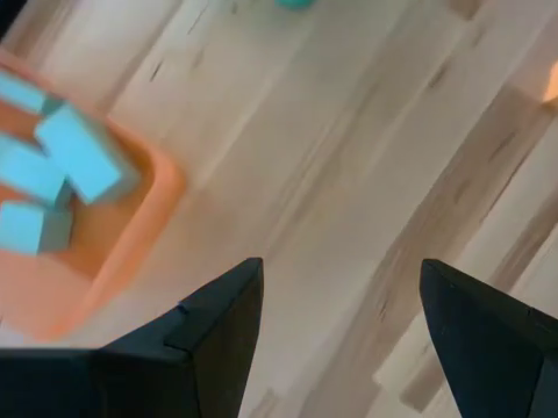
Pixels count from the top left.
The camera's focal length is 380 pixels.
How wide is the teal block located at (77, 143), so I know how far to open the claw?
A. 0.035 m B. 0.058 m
A. 0.035 m
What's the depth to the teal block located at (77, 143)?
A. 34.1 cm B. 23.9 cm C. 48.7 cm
B. 23.9 cm
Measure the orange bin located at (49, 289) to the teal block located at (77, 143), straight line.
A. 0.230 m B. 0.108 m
B. 0.108 m
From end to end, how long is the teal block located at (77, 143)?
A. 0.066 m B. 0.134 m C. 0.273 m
A. 0.066 m
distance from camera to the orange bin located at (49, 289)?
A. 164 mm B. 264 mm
B. 264 mm
